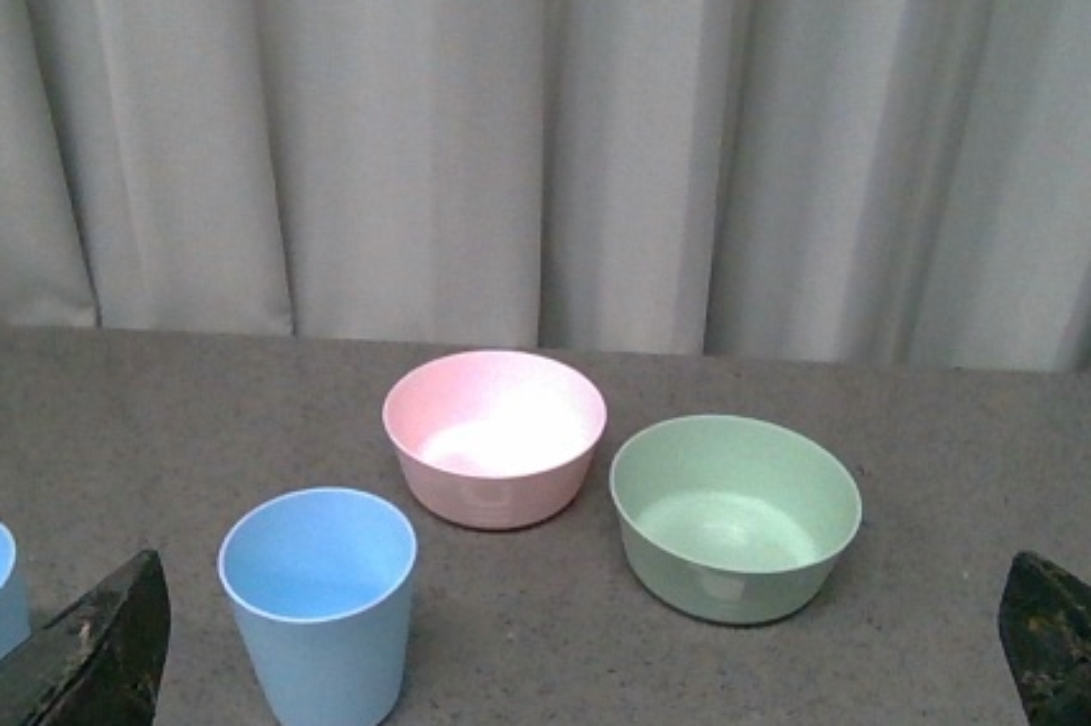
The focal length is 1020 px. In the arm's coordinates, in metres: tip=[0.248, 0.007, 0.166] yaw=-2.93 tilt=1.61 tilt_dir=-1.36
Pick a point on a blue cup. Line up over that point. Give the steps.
Blue cup: at (317, 566)
Spot straight below the gripper: below the picture
Error right in the picture: about -0.086 m
Error up in the picture: about 0.262 m
Picture right, in the arm's axes = (cos(yaw), sin(yaw)) = (cos(-2.93), sin(-2.93)) = (-0.978, -0.210)
Picture up, in the arm's axes = (-sin(yaw), cos(yaw)) = (0.210, -0.978)
Move = error right * picture right + error up * picture up = -0.086 * (-0.978, -0.210) + 0.262 * (0.210, -0.978) = (0.139, -0.238) m
New position = tip + move = (0.248, 0.007) + (0.139, -0.238) = (0.387, -0.231) m
Length of the move = sqrt(0.139^2 + (-0.238)^2) = 0.276 m
Lined up before the move (within 0.02 m)? 0.276 >= 0.02, so no
